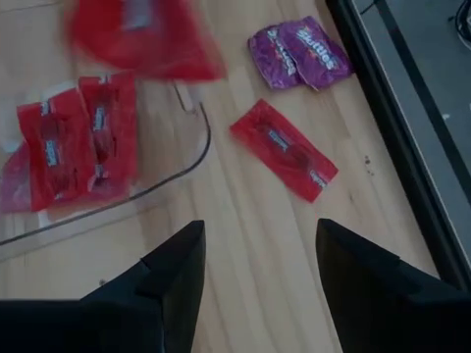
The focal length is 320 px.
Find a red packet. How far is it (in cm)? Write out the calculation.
Position in the image: (263, 128)
Endpoints: (246, 113), (323, 187)
Span in pixels = sqrt((323 - 246)^2 + (187 - 113)^2) = 107 px
Real span: about 10.9 cm
Depth = focal length * real span / span in pixels = 320 * 10.9 / 107 = 32.6 cm
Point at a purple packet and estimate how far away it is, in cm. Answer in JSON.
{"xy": [322, 62], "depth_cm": 35.9}
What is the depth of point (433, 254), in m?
0.323
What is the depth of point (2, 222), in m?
0.267
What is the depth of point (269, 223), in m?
0.306
